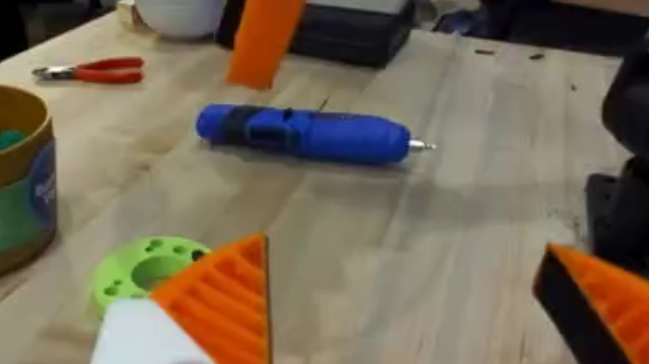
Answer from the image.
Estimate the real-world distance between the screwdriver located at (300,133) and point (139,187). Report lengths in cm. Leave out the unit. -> 15.7
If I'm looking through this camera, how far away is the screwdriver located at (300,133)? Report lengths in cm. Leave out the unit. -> 57.0
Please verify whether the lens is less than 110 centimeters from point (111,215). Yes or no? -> Yes.
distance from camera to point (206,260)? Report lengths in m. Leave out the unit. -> 0.171
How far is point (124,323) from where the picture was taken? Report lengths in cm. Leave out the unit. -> 14.3
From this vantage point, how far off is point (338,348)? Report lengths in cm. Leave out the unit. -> 38.2
